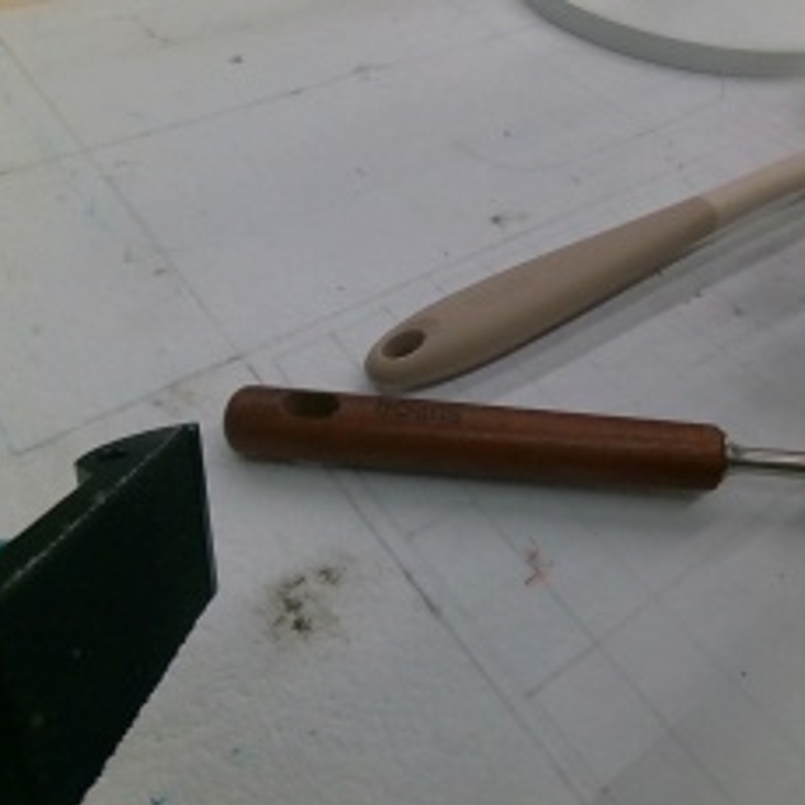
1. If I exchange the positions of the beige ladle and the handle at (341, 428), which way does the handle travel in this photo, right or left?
right
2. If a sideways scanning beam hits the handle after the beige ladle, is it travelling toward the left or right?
left
